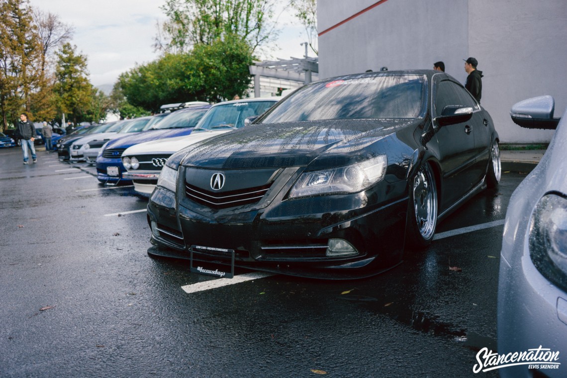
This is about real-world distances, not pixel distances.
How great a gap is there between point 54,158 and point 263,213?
22.7 meters

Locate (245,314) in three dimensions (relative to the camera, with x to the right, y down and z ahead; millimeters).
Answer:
(-228, 762, 3070)

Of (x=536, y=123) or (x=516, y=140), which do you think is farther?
(x=516, y=140)

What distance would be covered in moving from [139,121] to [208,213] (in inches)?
516

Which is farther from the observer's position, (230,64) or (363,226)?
(230,64)

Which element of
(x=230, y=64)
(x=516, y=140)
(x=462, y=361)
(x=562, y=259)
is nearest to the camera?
(x=562, y=259)

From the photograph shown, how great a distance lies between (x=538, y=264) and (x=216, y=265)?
2444 millimetres

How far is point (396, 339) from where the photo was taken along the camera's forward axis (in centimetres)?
265

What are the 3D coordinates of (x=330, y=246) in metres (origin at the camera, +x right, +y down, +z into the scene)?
(0.30, 0.37, 3.27)

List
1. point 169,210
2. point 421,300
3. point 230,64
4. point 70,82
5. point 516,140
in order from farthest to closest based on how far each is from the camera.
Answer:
point 70,82
point 230,64
point 516,140
point 169,210
point 421,300

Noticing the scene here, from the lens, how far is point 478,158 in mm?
5508

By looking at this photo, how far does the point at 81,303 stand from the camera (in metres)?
3.42

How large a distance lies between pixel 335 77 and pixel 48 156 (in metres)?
23.8

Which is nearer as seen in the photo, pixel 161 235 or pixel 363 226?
pixel 363 226

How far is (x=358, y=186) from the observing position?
3246 millimetres

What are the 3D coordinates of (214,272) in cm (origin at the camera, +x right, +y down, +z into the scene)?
(-49, 59, 357)

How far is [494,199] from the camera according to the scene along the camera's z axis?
6.24 metres

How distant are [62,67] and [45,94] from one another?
812 centimetres

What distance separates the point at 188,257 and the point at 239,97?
90.3 ft

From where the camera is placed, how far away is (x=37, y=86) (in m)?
43.3

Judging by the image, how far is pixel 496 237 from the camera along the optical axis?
4562mm

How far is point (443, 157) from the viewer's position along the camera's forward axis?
4395mm

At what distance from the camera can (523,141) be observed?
11.2 metres
